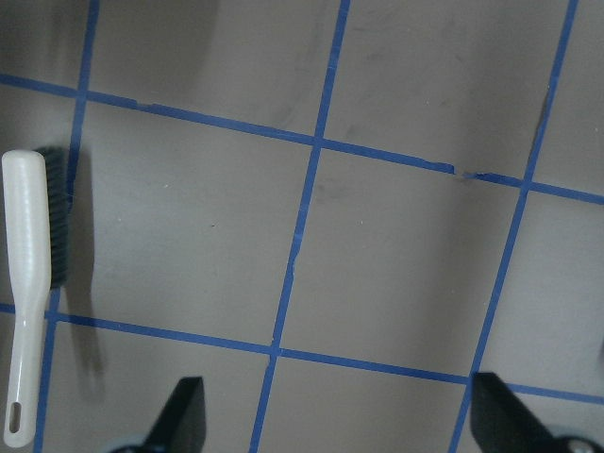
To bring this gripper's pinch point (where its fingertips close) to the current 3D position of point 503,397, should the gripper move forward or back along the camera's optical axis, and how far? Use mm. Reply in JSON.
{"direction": "back", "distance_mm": 34}

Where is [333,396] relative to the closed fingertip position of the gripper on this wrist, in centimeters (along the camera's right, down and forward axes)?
(1.9, 14.2, 34.8)

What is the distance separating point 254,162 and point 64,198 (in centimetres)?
20.0

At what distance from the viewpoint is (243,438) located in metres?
0.508

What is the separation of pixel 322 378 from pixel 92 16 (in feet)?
1.488

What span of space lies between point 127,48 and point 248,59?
0.121m

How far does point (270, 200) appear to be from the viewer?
46.8cm

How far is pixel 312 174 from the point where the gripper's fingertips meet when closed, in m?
0.327

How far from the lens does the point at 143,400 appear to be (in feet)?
1.619

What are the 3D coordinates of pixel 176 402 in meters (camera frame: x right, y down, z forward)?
(-0.038, 0.052, 0.126)

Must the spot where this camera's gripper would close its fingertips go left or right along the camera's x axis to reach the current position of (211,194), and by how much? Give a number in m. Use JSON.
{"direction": "left", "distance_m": 0.113}

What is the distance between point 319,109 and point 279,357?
10.92 inches

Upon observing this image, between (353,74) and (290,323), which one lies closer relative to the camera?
(353,74)

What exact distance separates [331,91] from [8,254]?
1.149 feet

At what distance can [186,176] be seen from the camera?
459mm

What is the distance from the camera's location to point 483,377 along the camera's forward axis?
0.139 meters

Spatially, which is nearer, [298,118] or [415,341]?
[298,118]

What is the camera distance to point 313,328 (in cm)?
49.3

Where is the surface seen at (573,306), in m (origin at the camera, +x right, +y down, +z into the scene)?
(0.311, 0.097, 0.509)

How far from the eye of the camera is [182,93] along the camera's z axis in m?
0.446

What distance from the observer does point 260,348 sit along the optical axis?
0.493 m

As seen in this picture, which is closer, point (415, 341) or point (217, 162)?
point (217, 162)

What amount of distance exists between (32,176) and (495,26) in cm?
48.0

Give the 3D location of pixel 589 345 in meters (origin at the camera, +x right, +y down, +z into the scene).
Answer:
(0.336, 0.146, 0.518)

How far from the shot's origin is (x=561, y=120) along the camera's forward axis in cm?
47.4
